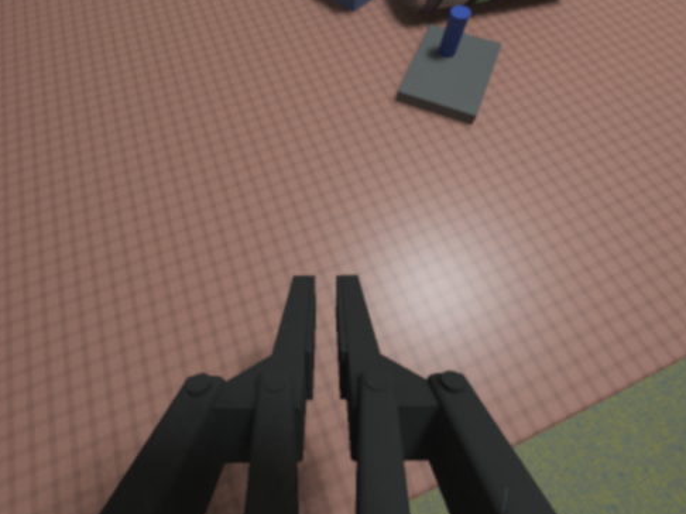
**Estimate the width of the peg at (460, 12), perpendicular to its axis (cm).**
about 1.3 cm

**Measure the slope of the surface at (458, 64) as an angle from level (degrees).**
about 1°

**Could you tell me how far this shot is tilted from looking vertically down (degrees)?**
about 19°

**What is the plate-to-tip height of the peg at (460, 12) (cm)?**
about 2.9 cm

